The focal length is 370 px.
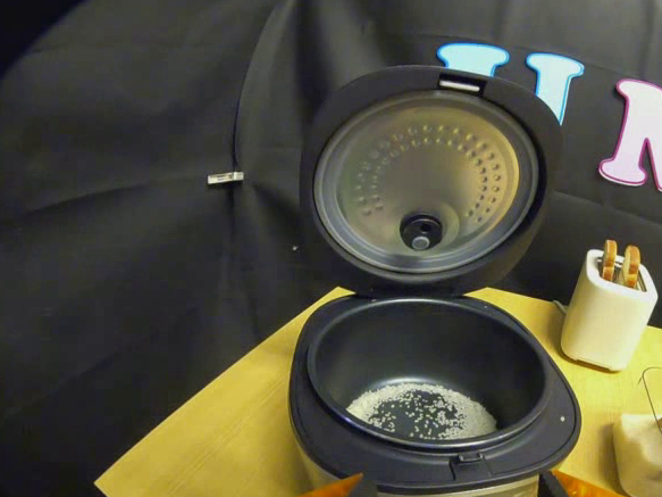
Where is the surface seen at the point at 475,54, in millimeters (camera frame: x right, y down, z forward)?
(274, -537, 697)

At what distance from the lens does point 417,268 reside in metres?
0.369

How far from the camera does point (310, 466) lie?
0.206 m

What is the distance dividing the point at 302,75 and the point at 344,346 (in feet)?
2.764

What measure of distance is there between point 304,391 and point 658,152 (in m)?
0.860

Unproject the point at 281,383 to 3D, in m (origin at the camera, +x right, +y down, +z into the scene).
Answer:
(-0.078, 0.201, 0.465)

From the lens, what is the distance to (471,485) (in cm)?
16.0

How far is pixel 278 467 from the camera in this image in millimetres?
322

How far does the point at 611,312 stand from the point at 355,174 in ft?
1.438

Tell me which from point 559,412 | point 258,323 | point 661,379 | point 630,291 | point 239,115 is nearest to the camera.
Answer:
point 559,412

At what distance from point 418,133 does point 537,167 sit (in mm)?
116

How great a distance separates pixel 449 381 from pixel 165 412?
2.603 feet

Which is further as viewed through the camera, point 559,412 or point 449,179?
point 449,179

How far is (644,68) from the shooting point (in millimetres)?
502

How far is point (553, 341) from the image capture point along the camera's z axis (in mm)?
535

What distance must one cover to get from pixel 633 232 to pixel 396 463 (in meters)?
0.786

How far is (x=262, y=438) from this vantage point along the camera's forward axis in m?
0.366

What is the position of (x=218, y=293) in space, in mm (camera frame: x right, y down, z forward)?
(-318, 125, 973)

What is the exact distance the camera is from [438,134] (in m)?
0.290

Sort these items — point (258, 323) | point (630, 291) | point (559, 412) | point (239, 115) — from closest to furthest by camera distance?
1. point (559, 412)
2. point (630, 291)
3. point (239, 115)
4. point (258, 323)

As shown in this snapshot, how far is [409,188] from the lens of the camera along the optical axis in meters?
0.331

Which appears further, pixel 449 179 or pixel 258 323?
pixel 258 323

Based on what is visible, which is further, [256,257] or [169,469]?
[256,257]
